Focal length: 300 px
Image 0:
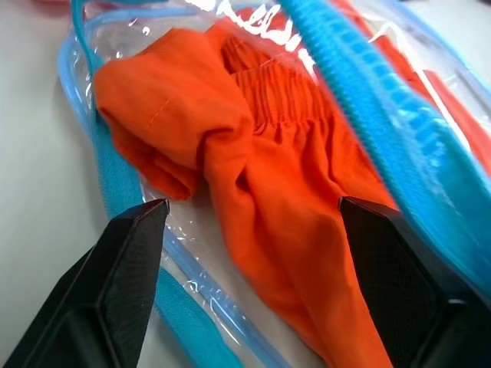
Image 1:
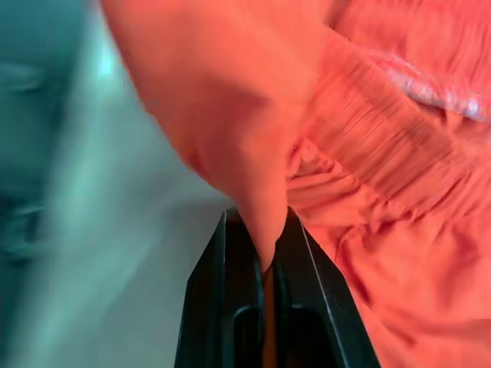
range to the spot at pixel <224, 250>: 6.4 cm.
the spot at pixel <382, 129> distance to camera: 9.8 cm.
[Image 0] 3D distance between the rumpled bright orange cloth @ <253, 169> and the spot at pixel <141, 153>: 4.2 cm.
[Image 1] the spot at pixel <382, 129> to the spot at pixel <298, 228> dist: 5.2 cm.
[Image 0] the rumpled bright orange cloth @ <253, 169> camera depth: 11.7 cm.
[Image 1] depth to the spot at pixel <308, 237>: 6.8 cm.
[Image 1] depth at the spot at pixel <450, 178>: 10.6 cm.
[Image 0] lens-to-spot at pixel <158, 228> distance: 8.7 cm.
